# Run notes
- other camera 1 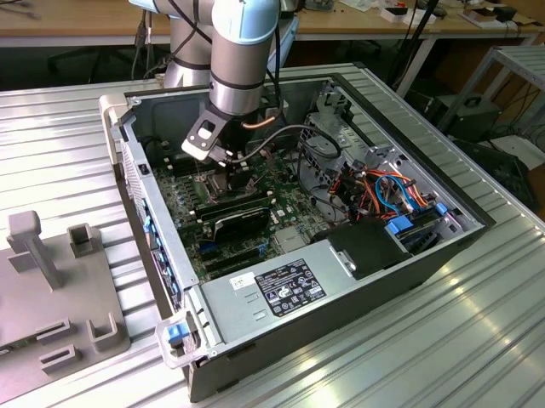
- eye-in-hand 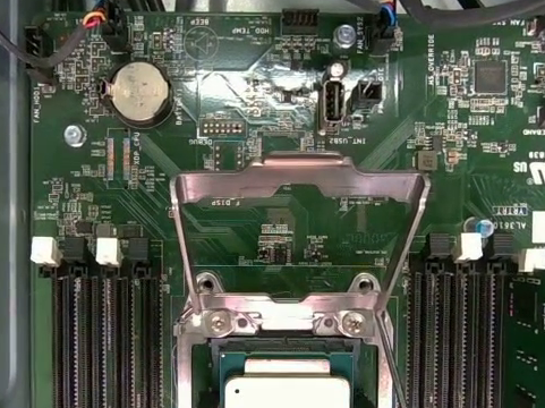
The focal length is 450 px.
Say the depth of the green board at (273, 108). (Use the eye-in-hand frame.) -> about 158 mm
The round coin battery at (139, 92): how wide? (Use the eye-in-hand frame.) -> about 23 mm
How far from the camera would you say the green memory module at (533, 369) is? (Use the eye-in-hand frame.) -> about 139 mm
